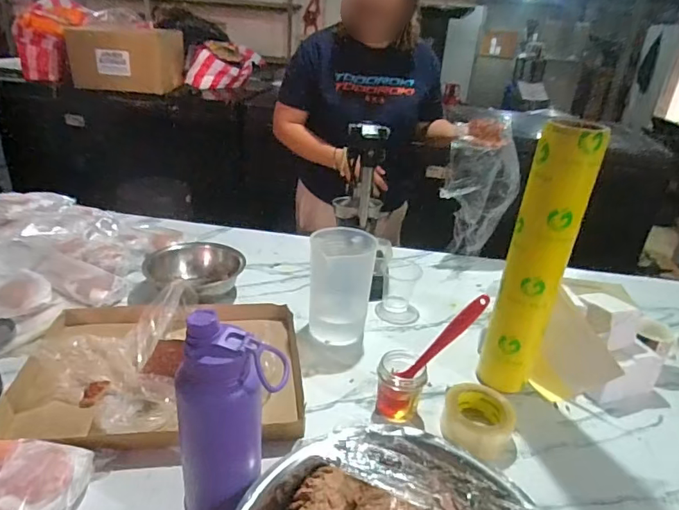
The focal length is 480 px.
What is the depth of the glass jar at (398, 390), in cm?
79.7
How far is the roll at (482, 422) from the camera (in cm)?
76.9
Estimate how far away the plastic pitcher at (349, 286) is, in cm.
97.6
